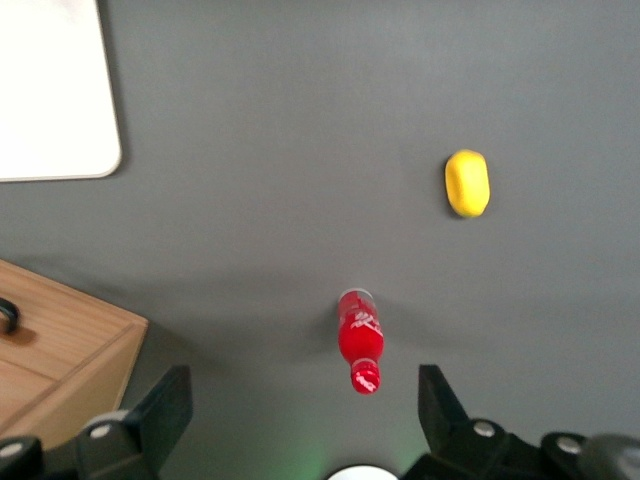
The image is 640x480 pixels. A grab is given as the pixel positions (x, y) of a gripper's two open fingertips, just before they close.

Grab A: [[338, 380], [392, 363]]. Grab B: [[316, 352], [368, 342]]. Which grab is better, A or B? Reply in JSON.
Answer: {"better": "A", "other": "misses"}

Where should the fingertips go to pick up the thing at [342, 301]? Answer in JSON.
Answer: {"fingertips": [[328, 373], [395, 351]]}

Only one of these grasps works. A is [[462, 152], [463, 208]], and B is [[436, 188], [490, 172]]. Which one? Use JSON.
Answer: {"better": "B", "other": "finger_hits_object"}

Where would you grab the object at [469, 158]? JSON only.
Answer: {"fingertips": [[433, 188], [493, 177]]}

